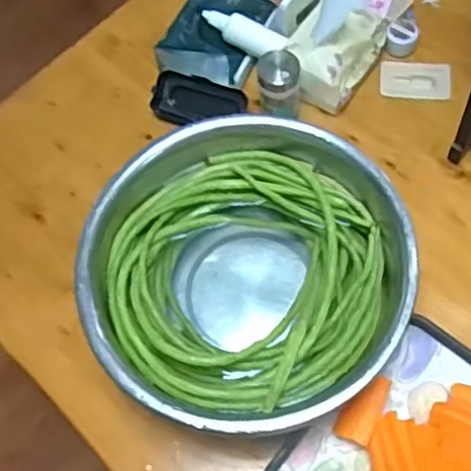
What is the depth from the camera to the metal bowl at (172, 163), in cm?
63.5
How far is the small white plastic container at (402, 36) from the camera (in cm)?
78.7
